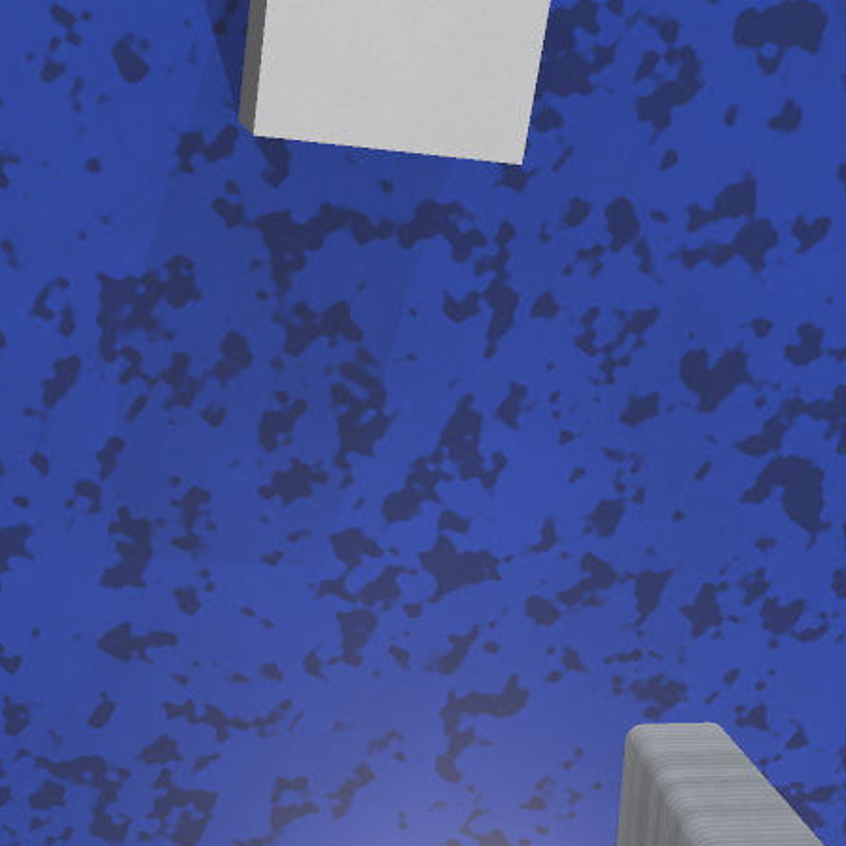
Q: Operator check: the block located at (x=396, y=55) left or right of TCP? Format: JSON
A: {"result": "right"}
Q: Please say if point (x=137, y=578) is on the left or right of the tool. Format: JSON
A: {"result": "left"}
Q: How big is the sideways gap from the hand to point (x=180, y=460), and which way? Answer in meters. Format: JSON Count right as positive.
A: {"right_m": -0.014}
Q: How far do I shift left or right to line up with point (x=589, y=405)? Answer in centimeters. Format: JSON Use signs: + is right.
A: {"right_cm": 5.3}
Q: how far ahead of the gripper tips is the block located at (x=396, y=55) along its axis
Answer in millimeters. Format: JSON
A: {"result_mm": 42}
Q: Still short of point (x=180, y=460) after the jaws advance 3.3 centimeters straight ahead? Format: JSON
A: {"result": true}
